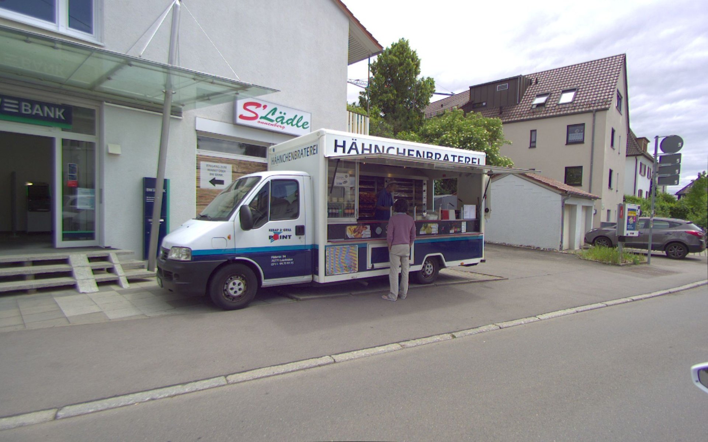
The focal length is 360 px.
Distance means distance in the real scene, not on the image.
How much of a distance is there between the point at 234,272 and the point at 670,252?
1830 centimetres

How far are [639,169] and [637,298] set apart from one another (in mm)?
44540

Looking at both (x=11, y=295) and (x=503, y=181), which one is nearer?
(x=11, y=295)

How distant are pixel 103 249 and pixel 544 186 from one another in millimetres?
15529

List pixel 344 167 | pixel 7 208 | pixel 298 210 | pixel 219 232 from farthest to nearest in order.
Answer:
pixel 7 208 → pixel 344 167 → pixel 298 210 → pixel 219 232

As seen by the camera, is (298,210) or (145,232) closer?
(298,210)

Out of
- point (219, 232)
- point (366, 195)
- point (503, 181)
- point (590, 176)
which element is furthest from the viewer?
point (590, 176)

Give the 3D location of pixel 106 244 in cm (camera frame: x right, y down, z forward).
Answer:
(-528, 41, 766)

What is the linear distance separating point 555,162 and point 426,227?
73.7 ft

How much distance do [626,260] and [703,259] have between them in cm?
606

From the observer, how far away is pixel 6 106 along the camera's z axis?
6734 mm

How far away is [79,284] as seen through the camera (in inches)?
235

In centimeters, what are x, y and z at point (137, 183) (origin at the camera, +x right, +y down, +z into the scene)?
(-481, -84, 797)

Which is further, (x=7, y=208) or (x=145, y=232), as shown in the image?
(x=7, y=208)

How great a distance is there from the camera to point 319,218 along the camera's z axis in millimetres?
5868

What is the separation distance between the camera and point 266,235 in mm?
5489

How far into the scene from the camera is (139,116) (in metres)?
8.00

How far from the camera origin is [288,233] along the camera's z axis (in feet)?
18.7

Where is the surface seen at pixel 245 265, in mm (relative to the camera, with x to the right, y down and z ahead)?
(-1734, 619, 5661)

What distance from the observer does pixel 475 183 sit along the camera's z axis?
8.38m

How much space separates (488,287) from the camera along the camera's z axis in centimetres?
733

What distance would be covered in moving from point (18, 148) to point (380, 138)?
10.7 m

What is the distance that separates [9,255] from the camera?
5.97m
